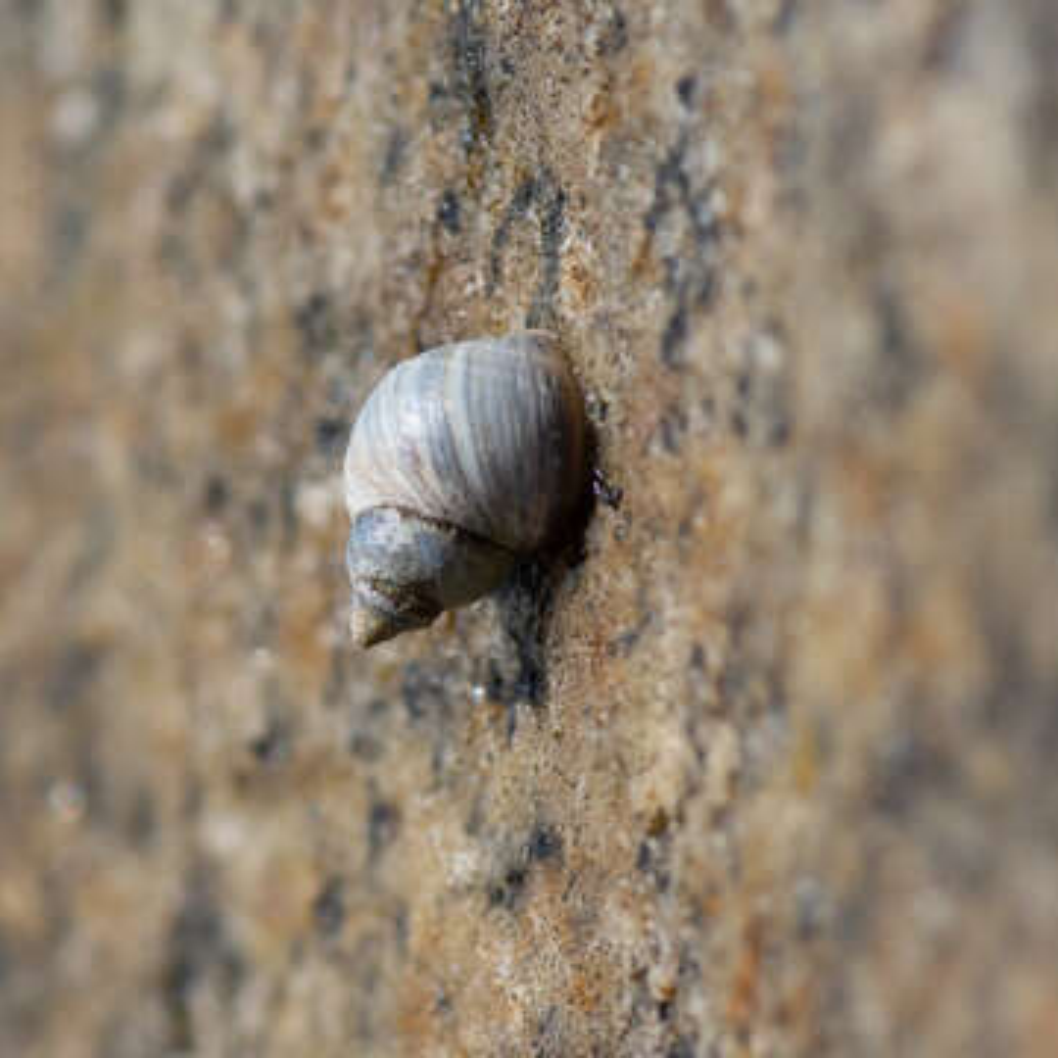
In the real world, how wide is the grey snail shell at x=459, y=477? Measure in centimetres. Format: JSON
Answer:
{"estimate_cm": 0.8}
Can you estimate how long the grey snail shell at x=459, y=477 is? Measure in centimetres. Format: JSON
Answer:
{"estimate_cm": 1.2}
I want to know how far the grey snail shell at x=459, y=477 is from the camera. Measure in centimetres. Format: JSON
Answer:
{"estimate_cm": 10.0}
